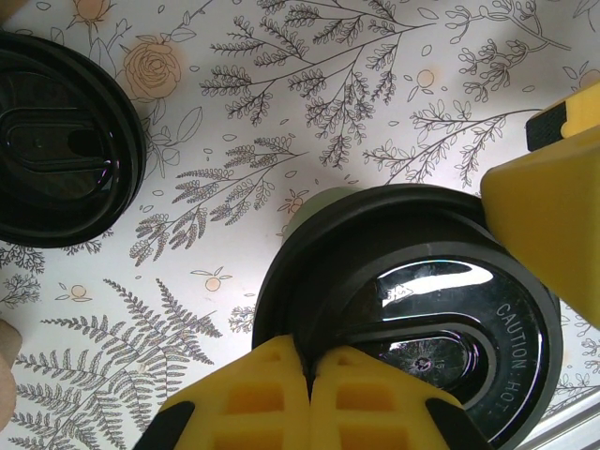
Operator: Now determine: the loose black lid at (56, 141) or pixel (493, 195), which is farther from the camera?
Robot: the loose black lid at (56, 141)
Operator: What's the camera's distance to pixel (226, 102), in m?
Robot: approx. 0.185 m
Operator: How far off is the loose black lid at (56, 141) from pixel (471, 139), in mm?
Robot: approx. 207 mm
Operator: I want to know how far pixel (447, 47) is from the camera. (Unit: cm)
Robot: approx. 18.9 cm
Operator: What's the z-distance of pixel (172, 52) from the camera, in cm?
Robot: approx. 17.8 cm
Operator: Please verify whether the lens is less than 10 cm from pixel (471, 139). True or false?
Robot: false
